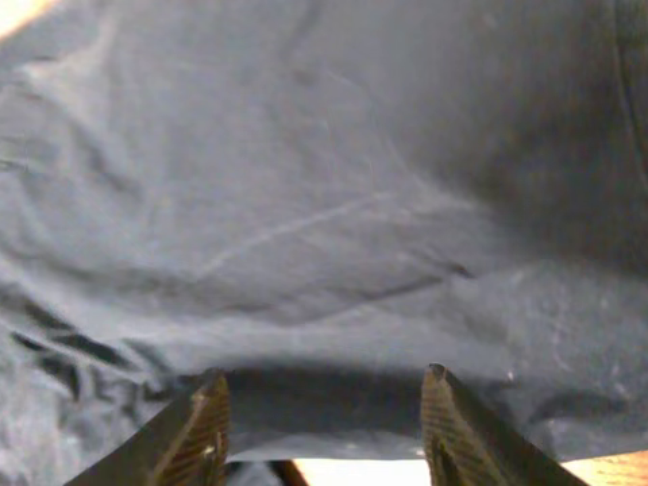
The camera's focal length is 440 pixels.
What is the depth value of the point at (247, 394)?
The depth is 230 millimetres.
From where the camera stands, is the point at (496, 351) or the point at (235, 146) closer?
The point at (496, 351), by the look of it.
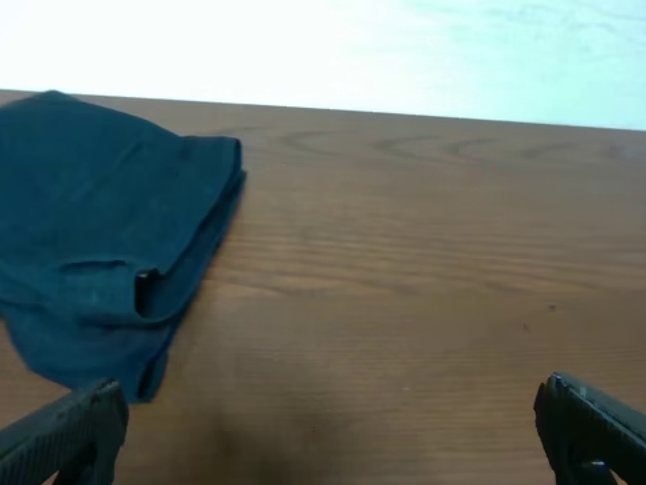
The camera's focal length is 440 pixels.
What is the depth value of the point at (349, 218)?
The depth is 406 millimetres.
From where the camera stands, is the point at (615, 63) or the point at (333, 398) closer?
The point at (333, 398), by the look of it.
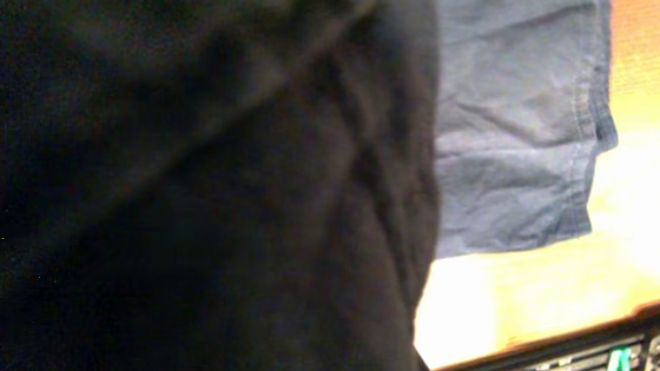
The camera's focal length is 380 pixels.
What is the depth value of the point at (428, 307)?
The depth is 359 millimetres.
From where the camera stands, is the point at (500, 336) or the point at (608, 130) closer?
The point at (608, 130), by the look of it.
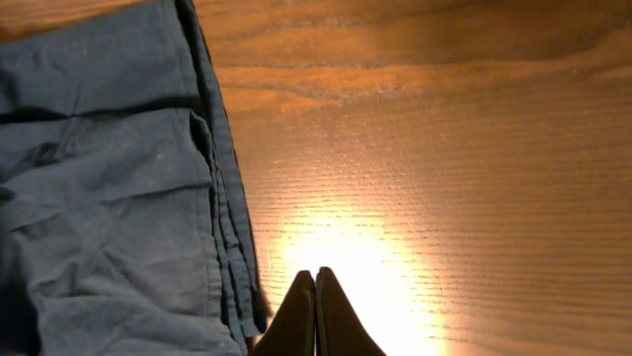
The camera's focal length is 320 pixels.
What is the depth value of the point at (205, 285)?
The depth is 262 millimetres.
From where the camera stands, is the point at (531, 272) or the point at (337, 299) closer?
The point at (337, 299), by the look of it.
